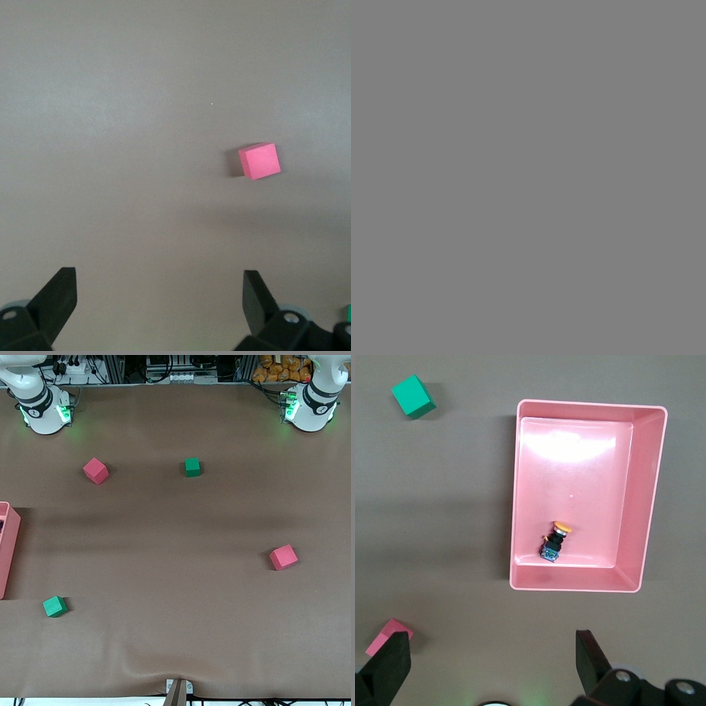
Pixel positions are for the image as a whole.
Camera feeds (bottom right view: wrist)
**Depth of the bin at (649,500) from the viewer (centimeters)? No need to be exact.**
51 centimeters.

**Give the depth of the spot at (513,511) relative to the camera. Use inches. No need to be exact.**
19 inches.

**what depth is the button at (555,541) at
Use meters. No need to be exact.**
0.57 meters.

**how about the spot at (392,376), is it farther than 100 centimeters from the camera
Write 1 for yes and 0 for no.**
0

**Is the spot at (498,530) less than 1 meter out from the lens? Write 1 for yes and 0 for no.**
1

